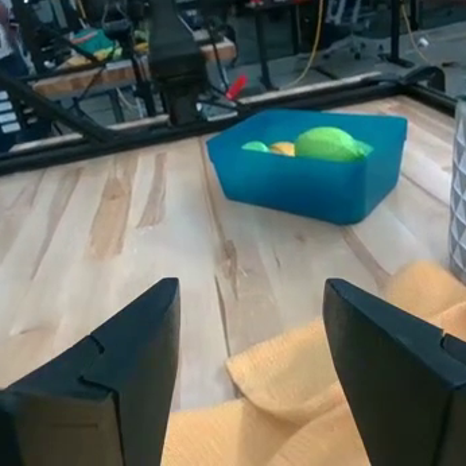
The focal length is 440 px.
Q: In the real world, how wide is the tupperware?
[A] 370 mm [B] 197 mm [C] 105 mm
A: [B]
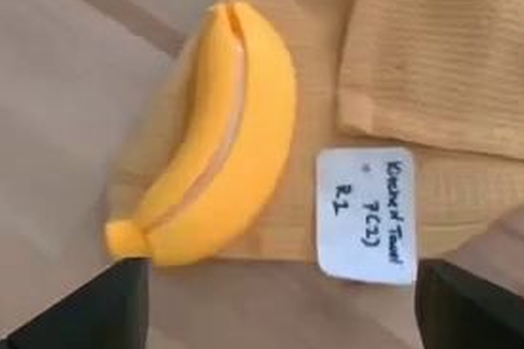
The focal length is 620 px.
Q: In the real world, how wide is the white label?
[A] 17 mm [B] 35 mm [C] 4 mm [D] 9 mm
A: [B]
